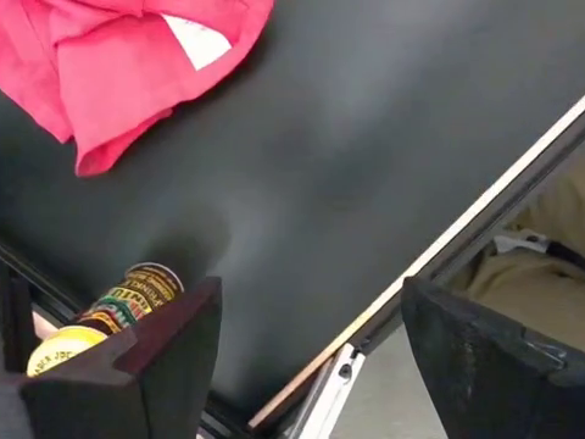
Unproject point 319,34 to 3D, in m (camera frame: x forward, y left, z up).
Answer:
(0.245, -0.017, 0.114)

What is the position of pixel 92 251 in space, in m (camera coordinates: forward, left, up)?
(0.286, 0.149, -0.024)

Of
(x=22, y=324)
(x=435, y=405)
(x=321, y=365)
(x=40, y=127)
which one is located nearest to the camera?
(x=435, y=405)

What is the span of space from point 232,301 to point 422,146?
0.172 metres

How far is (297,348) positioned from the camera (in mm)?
301

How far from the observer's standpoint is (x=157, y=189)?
0.273 m

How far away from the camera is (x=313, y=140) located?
26.1cm

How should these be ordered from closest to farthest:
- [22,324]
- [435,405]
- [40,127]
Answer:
[435,405]
[22,324]
[40,127]

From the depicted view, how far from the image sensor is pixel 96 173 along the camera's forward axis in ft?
0.826

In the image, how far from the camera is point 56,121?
25.5 centimetres

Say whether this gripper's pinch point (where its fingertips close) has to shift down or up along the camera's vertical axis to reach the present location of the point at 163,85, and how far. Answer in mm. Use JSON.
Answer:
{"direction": "up", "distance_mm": 97}

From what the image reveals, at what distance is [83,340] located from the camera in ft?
0.613

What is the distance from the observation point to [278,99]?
25.5 centimetres

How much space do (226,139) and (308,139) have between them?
0.055 m

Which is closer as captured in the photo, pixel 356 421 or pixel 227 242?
pixel 227 242

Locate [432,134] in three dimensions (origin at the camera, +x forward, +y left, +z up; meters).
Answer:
(0.258, -0.090, 0.055)

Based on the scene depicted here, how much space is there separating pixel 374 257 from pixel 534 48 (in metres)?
0.162

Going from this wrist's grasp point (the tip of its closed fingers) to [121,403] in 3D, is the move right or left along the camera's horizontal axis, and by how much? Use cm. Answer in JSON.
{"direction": "left", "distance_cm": 2.9}

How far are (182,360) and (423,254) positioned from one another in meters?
0.233

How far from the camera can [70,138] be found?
264mm

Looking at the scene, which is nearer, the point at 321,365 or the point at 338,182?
the point at 338,182

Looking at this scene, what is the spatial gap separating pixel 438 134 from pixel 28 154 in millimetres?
280

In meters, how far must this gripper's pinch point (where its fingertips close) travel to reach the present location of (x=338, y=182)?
0.166

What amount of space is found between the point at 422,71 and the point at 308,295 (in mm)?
168

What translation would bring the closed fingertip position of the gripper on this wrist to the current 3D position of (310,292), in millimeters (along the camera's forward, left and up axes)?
(179, -7, -33)

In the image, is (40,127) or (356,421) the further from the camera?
(356,421)

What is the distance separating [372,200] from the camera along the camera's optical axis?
0.270m
